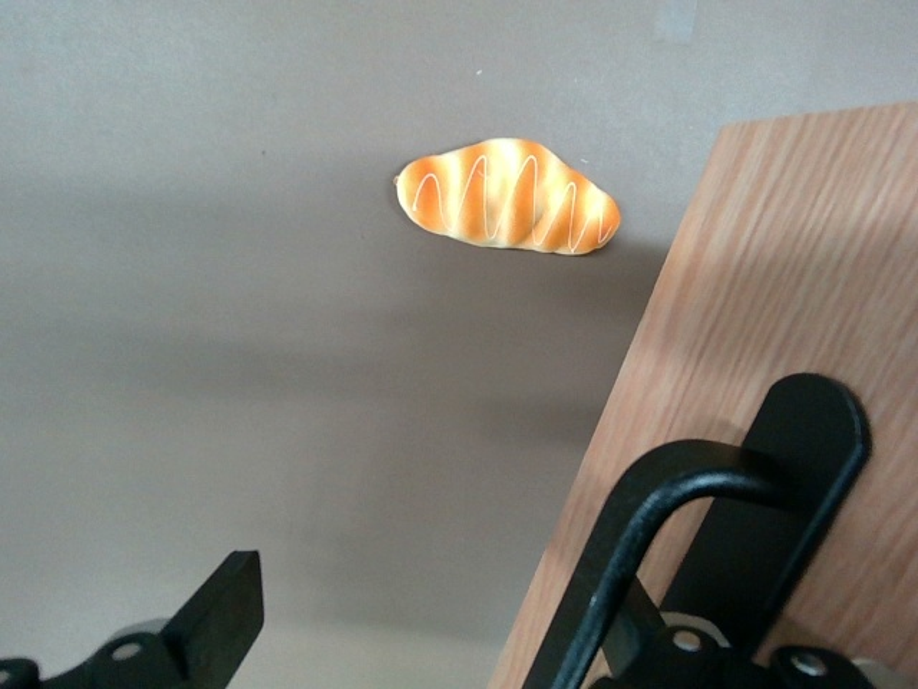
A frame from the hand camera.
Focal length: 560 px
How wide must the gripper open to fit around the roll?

About 61 millimeters

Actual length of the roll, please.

About 133 millimeters

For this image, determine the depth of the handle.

About 137 millimeters

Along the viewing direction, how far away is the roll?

About 312 millimeters

